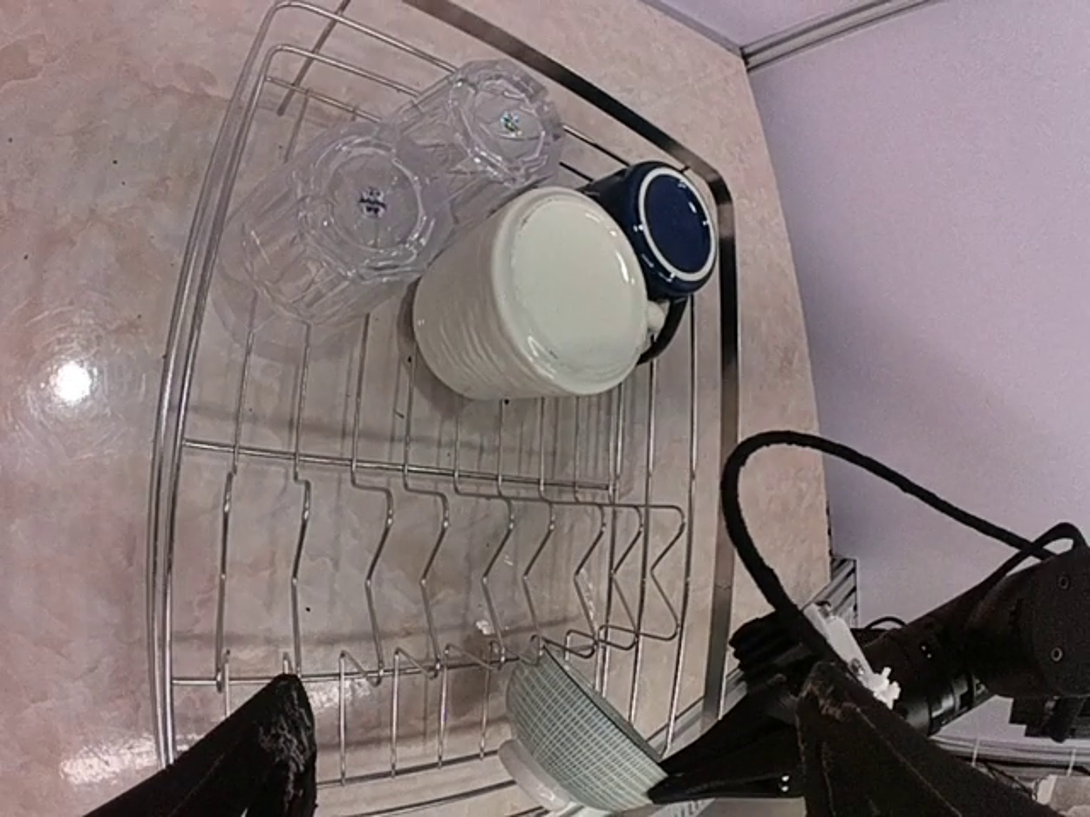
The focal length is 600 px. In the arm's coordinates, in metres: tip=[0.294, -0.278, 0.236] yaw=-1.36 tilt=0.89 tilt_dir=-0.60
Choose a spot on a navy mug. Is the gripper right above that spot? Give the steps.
Navy mug: pixel (656, 205)
Going straight down, the gripper lands at: (240, 559)
Error right in the picture ≈ 0.186 m
Error up in the picture ≈ 0.188 m
Picture right, in the arm's axes = (cos(yaw), sin(yaw)) = (cos(-1.36), sin(-1.36)) = (0.209, -0.978)
Picture up, in the arm's axes = (-sin(yaw), cos(yaw)) = (0.978, 0.209)
Move = error right × picture right + error up × picture up = 0.186 × (0.209, -0.978) + 0.188 × (0.978, 0.209) = (0.223, -0.143) m
New position = tip + move = (0.294, -0.278) + (0.223, -0.143) = (0.517, -0.421) m
Length of the move = √(0.223² + (-0.143)²) = 0.265 m
Lined up (within 0.02 m)? 0.265 ≥ 0.02, so no
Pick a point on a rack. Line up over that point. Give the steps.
Rack: pixel (372, 535)
Going straight down, the gripper lands at: (240, 559)
Error right in the picture ≈ 0.075 m
Error up in the picture ≈ 0.010 m
Picture right, in the arm's axes = (cos(yaw), sin(yaw)) = (cos(-1.36), sin(-1.36)) = (0.209, -0.978)
Picture up, in the arm's axes = (-sin(yaw), cos(yaw)) = (0.978, 0.209)
Move = error right × picture right + error up × picture up = 0.075 × (0.209, -0.978) + 0.010 × (0.978, 0.209) = (0.025, -0.071) m
New position = tip + move = (0.294, -0.278) + (0.025, -0.071) = (0.319, -0.349) m
Length of the move = √(0.025² + (-0.071)²) = 0.075 m
Lined up before the move (within 0.02 m)? 0.075 ≥ 0.02, so no
